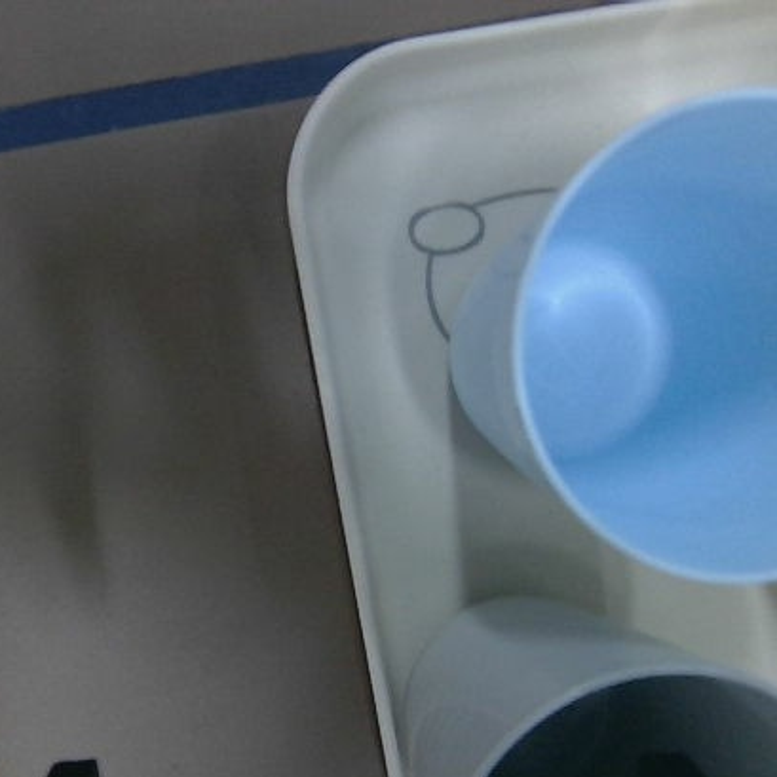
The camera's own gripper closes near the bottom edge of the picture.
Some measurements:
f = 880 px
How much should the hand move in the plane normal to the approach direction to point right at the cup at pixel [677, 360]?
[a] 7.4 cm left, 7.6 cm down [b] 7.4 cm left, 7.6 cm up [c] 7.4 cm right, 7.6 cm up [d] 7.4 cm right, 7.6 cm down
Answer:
[c]
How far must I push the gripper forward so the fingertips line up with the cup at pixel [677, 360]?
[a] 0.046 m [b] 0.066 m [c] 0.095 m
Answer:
[a]
